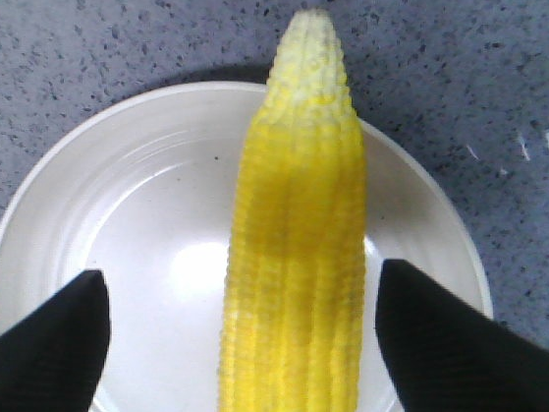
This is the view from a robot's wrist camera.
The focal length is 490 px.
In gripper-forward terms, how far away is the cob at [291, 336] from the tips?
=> ~0.018m.
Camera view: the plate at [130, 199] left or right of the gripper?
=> Left.
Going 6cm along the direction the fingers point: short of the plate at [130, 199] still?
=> Yes.
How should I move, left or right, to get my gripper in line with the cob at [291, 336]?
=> Right.
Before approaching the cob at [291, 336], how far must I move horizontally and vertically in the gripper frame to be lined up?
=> 0.015m to the right, then 0.027m down.
